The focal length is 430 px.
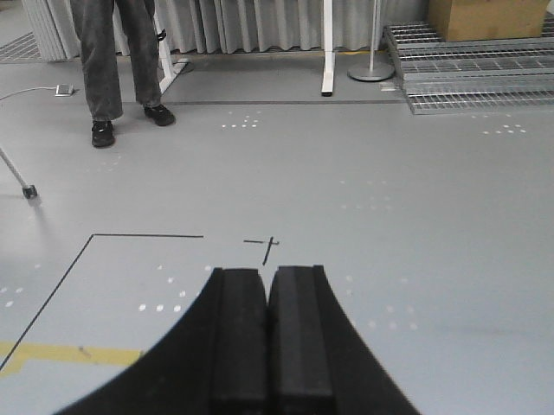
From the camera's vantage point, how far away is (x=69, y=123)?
239.5cm

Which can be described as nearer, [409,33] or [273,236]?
[273,236]

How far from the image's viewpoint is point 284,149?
77.52 inches

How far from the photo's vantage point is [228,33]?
3.00 m

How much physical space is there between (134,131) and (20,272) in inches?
39.75

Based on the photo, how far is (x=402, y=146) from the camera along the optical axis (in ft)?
6.24

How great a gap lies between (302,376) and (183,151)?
78.02 inches

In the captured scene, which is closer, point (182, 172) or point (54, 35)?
point (182, 172)

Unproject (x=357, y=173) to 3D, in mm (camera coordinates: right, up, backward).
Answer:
(371, 59, -1757)

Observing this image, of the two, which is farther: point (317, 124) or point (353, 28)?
point (353, 28)

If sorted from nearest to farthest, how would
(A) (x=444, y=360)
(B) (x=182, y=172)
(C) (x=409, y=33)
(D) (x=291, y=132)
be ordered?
(A) (x=444, y=360) < (B) (x=182, y=172) < (D) (x=291, y=132) < (C) (x=409, y=33)

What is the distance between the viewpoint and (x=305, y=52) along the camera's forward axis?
3010mm

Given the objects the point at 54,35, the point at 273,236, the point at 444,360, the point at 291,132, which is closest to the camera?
the point at 444,360

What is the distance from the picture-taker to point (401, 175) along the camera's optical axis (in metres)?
1.72

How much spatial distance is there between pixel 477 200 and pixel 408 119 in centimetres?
67.6

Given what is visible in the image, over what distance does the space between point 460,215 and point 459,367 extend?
603 mm

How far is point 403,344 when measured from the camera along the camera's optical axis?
109.2 cm

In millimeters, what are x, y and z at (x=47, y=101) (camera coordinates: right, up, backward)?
(-1382, 540, -2691)

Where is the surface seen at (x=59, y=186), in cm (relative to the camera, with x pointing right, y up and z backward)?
(-90.1, 0.6, -185.5)

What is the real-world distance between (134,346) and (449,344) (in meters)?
0.82

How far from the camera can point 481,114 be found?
2.09 m

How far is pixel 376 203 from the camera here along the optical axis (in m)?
1.58

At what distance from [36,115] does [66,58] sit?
981mm
